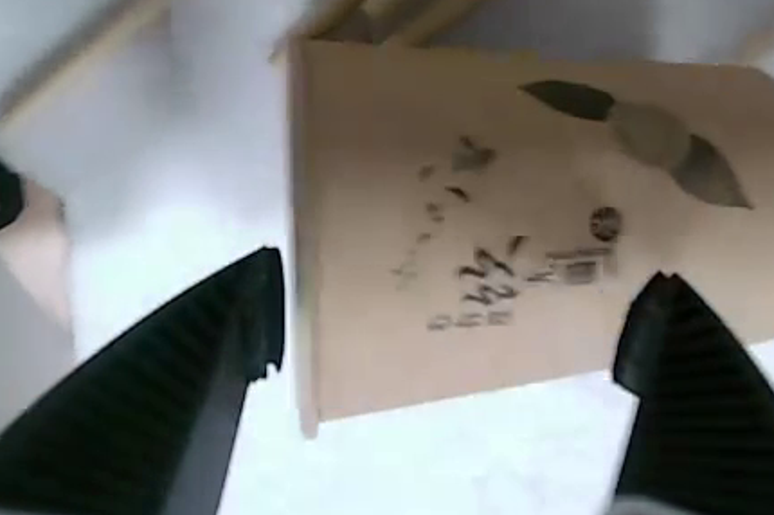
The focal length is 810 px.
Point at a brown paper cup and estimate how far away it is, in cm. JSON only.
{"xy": [488, 204], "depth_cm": 12.8}
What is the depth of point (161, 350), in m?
0.113
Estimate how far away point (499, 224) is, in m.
0.129
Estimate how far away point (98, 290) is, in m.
0.202
